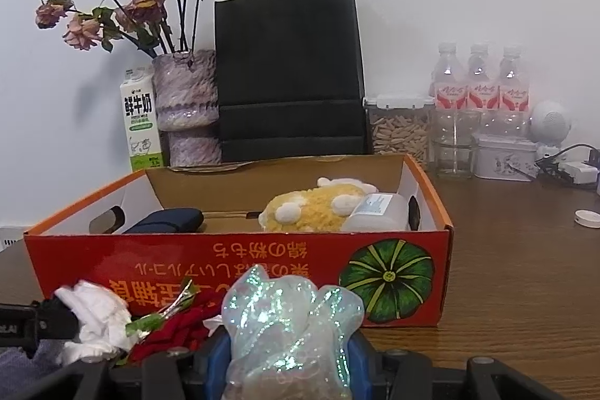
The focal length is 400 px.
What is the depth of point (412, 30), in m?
0.639
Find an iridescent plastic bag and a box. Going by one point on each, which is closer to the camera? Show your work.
Iridescent plastic bag: at (288, 328), depth ≈ 12.9 cm
Box: at (400, 270), depth ≈ 23.6 cm
Compare the depths: 12.9 < 23.6
Closer: iridescent plastic bag
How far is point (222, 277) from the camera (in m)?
0.258
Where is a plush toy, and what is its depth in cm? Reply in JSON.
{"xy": [320, 209], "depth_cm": 35.2}
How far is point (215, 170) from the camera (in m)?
0.474
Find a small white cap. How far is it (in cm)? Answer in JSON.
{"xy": [585, 218], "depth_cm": 38.0}
